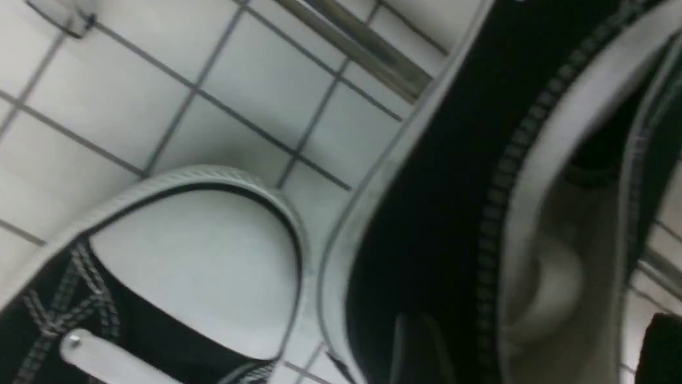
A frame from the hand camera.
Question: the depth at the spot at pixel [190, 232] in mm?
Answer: approx. 178 millimetres

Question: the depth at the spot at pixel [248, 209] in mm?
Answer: approx. 184 millimetres

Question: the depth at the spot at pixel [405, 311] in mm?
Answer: approx. 127 millimetres

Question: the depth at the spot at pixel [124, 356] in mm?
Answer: approx. 164 millimetres

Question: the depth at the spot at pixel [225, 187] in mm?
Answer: approx. 182 millimetres

